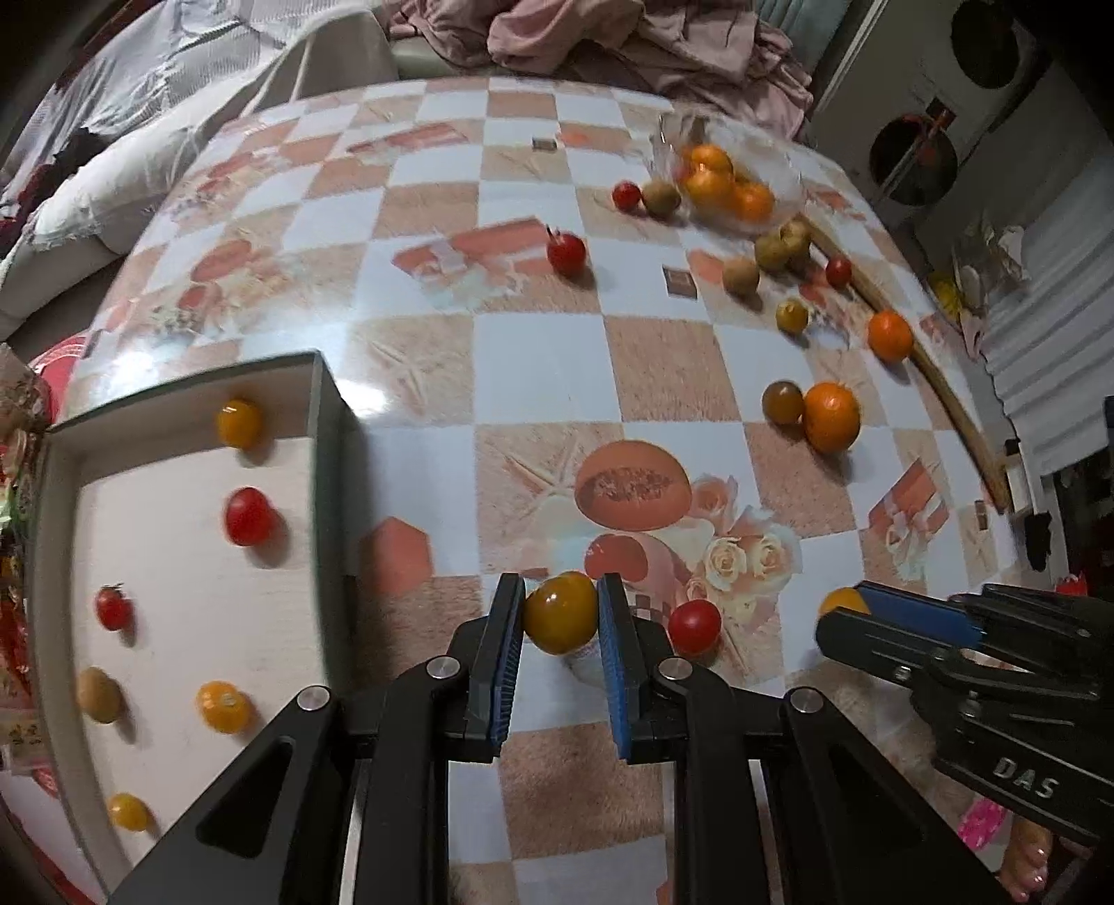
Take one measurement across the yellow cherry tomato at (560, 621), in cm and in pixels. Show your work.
Physical size ≈ 2.4 cm
Endpoints: (560, 573), (560, 656)
Size in the image = 656 - 573 = 83 px
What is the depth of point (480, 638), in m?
0.093
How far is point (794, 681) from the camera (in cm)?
16.5
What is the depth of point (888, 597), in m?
0.123
